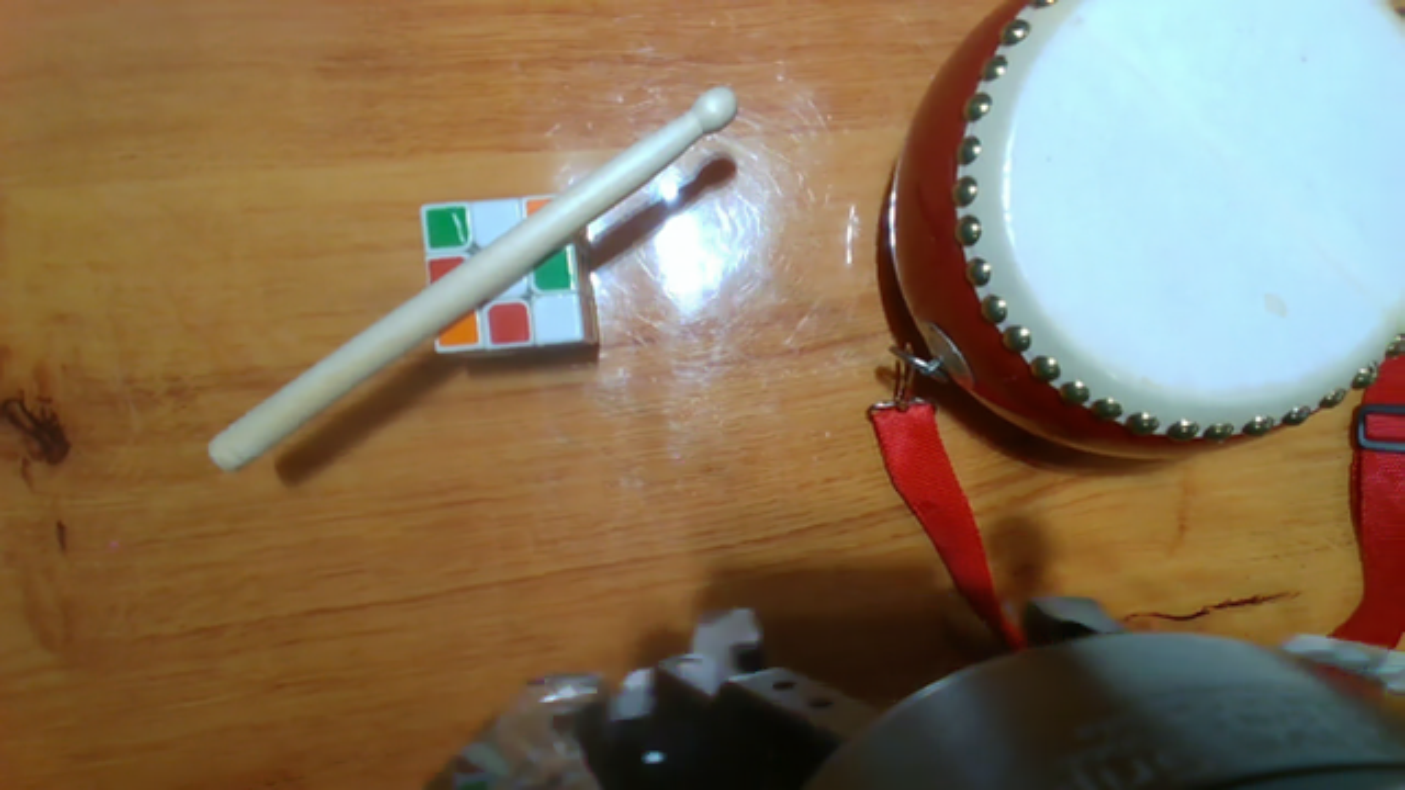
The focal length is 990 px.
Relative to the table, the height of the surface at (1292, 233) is 12 cm.
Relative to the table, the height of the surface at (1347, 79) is 12 cm.
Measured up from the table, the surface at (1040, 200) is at 11 cm.
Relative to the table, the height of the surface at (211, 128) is 0 cm.
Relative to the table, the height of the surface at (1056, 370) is 11 cm.
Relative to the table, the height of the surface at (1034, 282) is 11 cm.
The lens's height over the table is 43 cm.
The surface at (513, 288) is 6 cm above the table.
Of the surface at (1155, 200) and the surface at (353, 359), the surface at (353, 359) is lower.
